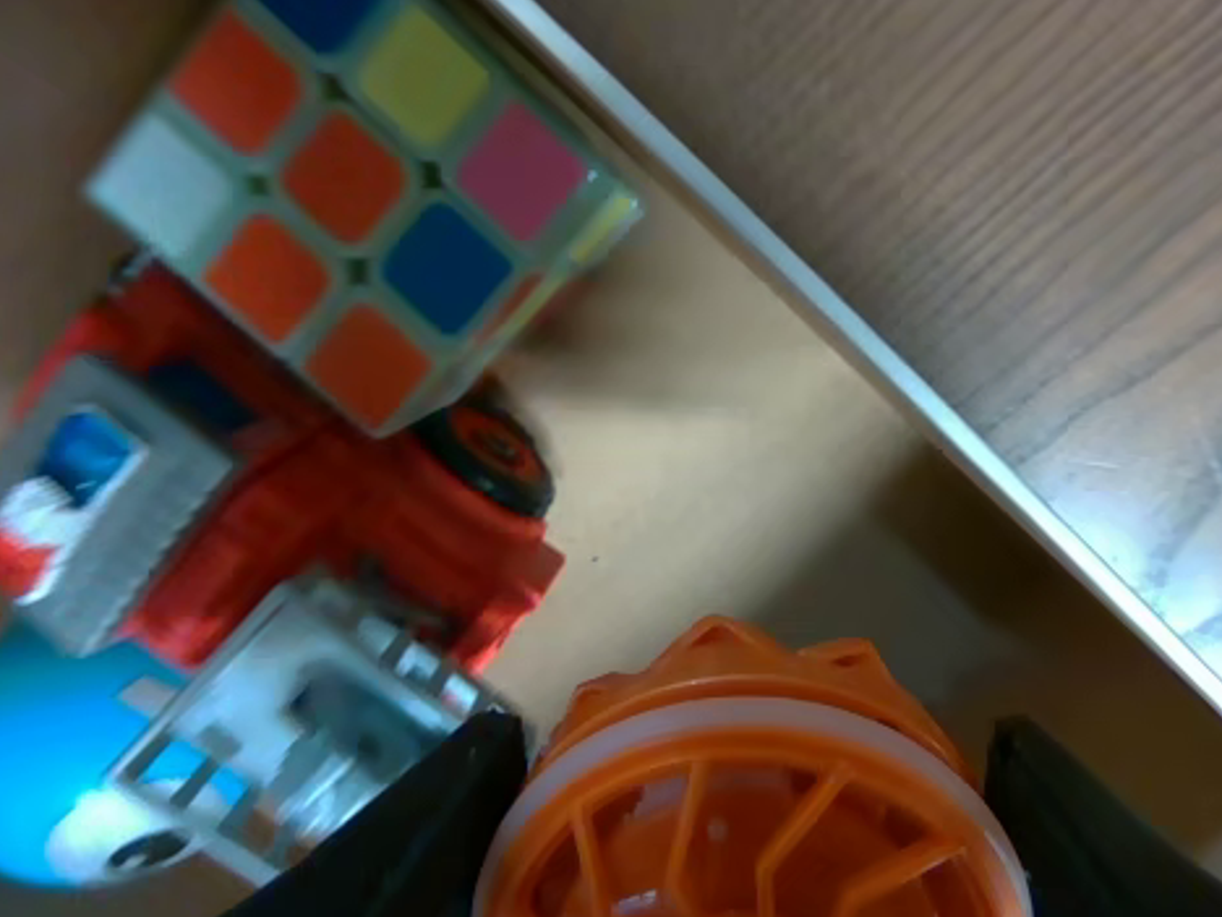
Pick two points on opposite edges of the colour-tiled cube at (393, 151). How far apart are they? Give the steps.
True size ≈ 5.5 cm
Endpoints: (244, 326), (486, 45)
Size in pixels = √((486 − 244)² + (326 − 45)²) = 371 px
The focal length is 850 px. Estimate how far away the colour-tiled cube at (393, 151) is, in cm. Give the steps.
Distance = focal length × true size / size in pixels = 850 × 5.5 / 371 = 12.6 cm
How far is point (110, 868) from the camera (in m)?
0.150
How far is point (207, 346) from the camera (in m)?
0.135
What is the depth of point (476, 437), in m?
0.164
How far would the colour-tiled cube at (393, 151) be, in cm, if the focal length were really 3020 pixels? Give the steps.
Distance = focal length × true size / size in pixels = 3020 × 5.5 / 371 = 44.8 cm
